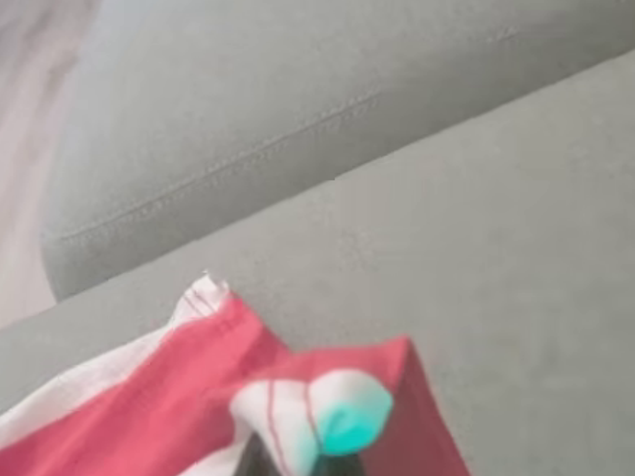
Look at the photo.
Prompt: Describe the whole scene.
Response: A red and white striped cloth lies on a smooth grey surface that looks like upholstery, with a seamed grey cushion behind it. Part of the cloth is bunched up near the bottom edge, where there is also a bright turquoise patch. A pale floor shows at the left.

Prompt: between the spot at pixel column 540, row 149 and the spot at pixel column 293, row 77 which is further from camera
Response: It would be the spot at pixel column 293, row 77.

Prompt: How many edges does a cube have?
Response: A cube has 12 edges.

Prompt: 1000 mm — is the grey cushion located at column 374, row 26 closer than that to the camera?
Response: Yes

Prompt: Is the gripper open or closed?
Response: It looks closed on the cloth.

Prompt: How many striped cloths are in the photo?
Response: There is one striped cloth.

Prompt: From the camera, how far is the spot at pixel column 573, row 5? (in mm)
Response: The depth is 477 mm.

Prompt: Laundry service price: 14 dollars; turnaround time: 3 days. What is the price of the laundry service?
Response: The laundry service costs 14 dollars.

